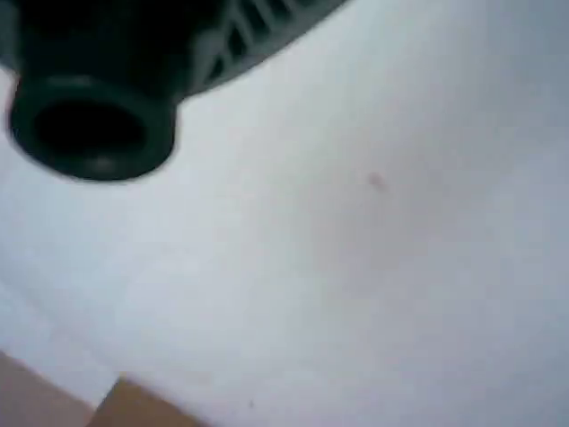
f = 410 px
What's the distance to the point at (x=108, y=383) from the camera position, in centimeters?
26.9

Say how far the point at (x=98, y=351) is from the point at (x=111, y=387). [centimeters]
2.5

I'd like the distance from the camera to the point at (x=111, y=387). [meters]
0.268

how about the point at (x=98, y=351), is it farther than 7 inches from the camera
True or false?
true

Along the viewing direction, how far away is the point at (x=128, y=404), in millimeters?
267

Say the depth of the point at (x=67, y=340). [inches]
10.8

